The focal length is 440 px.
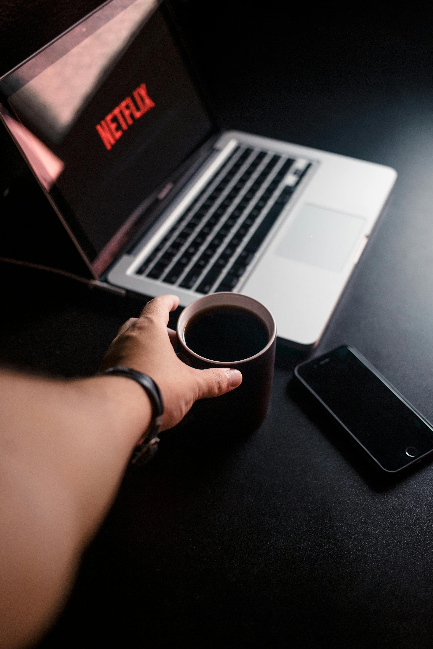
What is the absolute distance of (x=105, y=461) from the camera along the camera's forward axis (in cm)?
33

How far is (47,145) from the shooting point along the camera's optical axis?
604mm

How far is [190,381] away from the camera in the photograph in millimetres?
412

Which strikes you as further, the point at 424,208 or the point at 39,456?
the point at 424,208

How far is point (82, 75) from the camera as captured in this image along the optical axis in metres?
0.66

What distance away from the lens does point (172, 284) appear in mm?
681

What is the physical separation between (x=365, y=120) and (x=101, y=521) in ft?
3.33

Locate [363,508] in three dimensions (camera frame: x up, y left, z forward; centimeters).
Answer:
(-21, -17, 50)

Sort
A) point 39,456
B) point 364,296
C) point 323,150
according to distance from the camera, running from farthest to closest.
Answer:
point 323,150 > point 364,296 > point 39,456

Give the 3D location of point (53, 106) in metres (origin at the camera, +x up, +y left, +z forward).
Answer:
(0.31, 0.23, 0.62)

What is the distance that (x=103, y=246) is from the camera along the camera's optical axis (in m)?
0.71

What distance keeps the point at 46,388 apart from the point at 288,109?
98 cm

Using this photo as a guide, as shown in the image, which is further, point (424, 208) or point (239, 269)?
point (424, 208)

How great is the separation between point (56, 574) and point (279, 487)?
289 millimetres

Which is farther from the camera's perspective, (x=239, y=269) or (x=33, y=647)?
(x=239, y=269)

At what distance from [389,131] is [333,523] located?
0.86 metres

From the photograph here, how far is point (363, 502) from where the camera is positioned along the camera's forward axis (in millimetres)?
502

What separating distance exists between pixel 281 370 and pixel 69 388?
0.35 metres

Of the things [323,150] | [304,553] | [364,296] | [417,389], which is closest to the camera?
[304,553]

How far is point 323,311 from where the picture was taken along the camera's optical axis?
0.64 metres

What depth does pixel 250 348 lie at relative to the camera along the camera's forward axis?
1.55ft

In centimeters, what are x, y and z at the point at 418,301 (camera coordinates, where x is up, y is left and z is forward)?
(4, -32, 70)

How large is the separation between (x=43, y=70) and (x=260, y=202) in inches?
15.6
